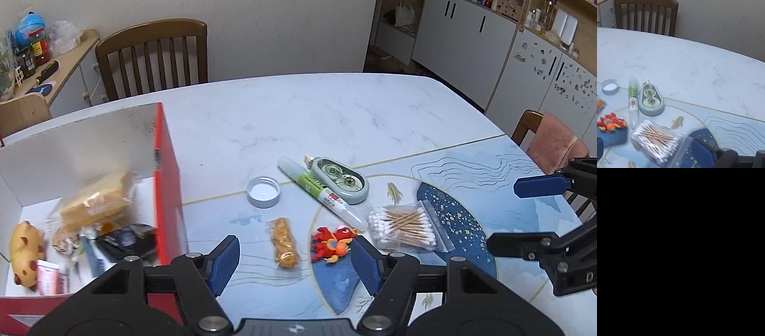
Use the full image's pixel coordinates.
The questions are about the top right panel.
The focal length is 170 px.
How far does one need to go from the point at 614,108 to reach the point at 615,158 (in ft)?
0.363

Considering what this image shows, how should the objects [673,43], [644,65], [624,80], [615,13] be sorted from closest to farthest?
[624,80] < [644,65] < [673,43] < [615,13]

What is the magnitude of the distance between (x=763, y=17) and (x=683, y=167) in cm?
119.7

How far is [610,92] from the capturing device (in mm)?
357

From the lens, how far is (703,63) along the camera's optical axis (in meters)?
0.505

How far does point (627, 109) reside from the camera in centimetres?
33.8

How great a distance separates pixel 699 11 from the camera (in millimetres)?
1159

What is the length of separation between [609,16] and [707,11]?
26.40 inches

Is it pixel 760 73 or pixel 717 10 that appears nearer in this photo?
pixel 760 73

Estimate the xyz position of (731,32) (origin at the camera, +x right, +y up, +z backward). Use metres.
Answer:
(0.376, 0.376, -1.215)

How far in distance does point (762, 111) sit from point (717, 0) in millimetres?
944

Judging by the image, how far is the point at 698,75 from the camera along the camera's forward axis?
456mm

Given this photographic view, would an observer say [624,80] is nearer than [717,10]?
Yes

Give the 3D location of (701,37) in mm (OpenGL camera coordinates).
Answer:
(160, 345, -1278)

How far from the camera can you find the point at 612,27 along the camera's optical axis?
1137 mm

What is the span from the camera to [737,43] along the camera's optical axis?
4.131ft

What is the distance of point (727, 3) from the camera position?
1.088m
